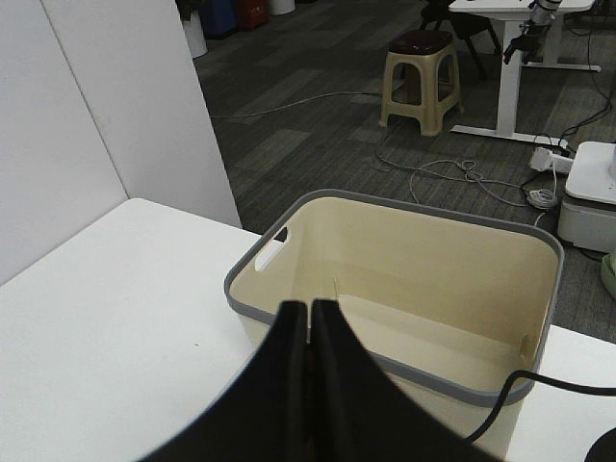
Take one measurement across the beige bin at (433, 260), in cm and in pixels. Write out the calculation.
Physical span ≈ 36.5 cm
Edges: (268, 231), (544, 350)
Span in the image = √((544 − 268)² + (350 − 231)²) = 301 px
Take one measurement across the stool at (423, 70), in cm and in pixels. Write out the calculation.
Physical span ≈ 56.8 cm
Edges: (419, 130), (427, 30)
Span in the image = √((427 − 419)² + (130 − 30)²) = 100 px
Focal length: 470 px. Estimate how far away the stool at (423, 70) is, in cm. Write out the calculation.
Distance from the camera = focal length × physical span ÷ span in the image = 470 × 56.8 ÷ 100 = 267.0 cm
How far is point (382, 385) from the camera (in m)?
0.080
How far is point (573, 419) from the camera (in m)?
0.592
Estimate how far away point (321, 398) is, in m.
0.088
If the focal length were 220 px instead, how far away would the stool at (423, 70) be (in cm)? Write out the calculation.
Distance from the camera = focal length × physical span ÷ span in the image = 220 × 56.8 ÷ 100 = 125.0 cm
